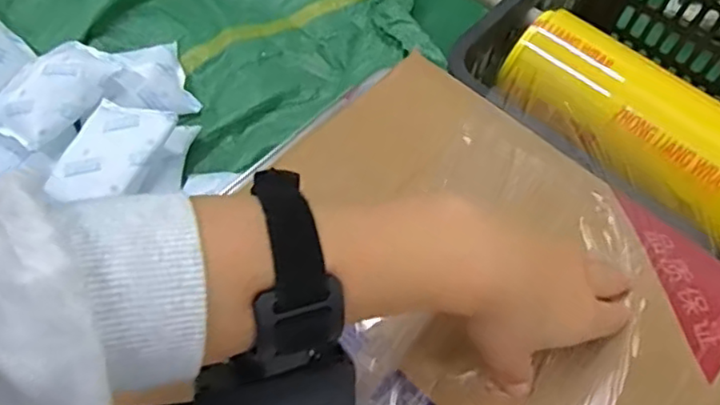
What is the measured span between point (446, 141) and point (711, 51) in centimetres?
42.3

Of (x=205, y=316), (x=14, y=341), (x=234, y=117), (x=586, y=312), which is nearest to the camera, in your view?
(x=14, y=341)

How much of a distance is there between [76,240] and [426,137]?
29.4cm

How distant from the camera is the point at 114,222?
217mm

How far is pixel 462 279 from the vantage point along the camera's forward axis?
279 millimetres

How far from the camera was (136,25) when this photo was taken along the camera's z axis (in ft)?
2.727

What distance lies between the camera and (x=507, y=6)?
21.91 inches

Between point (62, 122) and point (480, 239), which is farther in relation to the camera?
point (62, 122)

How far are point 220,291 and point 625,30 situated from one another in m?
0.683

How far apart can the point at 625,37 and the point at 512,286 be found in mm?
576

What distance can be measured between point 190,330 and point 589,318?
0.213 metres

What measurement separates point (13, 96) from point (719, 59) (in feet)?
2.563

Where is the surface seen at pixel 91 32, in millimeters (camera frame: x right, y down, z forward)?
(-351, -222, 791)

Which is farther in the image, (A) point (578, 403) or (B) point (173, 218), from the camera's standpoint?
(A) point (578, 403)

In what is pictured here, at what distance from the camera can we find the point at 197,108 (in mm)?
781

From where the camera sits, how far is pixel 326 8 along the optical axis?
0.881 metres

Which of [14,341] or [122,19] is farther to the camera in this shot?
[122,19]

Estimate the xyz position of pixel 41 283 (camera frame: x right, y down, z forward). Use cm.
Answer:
(-9.4, 2.4, 18.2)

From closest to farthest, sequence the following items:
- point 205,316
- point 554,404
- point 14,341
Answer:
point 14,341 < point 205,316 < point 554,404

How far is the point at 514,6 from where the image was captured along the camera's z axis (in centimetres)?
56.2

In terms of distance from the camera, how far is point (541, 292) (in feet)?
0.989

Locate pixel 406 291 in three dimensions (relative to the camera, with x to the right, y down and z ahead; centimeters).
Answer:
(1.9, 3.7, 26.8)

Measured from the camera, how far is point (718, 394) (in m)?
0.389
